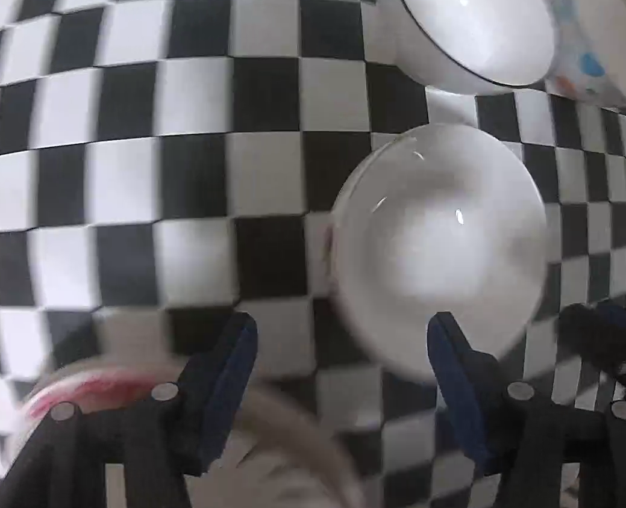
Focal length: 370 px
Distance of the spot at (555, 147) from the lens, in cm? It's 21.3 centimeters away.
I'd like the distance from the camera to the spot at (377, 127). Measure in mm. 188 millimeters or so.
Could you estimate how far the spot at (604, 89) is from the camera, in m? Its depth is about 0.187 meters.
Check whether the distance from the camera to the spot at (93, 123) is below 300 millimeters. Yes.
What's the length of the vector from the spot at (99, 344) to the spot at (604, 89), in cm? approx 36.3 centimeters
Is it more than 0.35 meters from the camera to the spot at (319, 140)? No.
